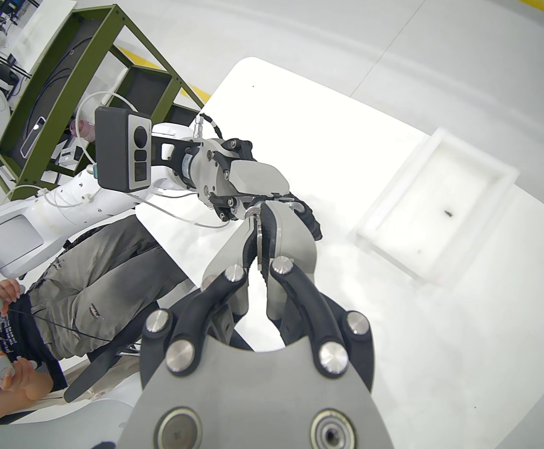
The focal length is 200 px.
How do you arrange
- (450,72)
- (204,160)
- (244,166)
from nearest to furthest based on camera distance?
1. (244,166)
2. (204,160)
3. (450,72)

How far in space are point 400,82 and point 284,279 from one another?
4.636 feet

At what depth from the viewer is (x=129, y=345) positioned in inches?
29.50

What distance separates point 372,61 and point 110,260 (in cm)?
163.1

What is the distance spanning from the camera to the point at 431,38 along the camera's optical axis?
3.319 feet

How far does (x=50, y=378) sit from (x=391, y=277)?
114.3 centimetres

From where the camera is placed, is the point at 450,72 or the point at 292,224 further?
the point at 450,72

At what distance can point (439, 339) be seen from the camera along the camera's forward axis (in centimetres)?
34.4

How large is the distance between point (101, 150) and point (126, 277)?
70.2 cm

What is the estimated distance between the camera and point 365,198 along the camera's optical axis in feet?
1.410

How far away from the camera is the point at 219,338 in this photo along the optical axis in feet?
0.241

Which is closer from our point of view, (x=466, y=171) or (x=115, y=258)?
(x=466, y=171)

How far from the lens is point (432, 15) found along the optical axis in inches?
40.49

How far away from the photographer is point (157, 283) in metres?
0.727

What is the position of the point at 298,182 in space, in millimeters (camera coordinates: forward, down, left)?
(482, -77, -82)

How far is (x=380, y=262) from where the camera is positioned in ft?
1.313

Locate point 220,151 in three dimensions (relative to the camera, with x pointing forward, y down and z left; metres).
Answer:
(0.210, -0.066, 0.045)

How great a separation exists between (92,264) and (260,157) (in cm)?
73.4

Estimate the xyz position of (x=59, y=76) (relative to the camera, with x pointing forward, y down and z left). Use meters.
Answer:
(0.704, -0.526, 0.770)

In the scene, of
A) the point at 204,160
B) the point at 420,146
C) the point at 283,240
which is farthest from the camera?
the point at 420,146

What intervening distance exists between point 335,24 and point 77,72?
1.422 meters

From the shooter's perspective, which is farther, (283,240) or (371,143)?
(371,143)

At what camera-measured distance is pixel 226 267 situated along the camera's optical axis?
0.092m
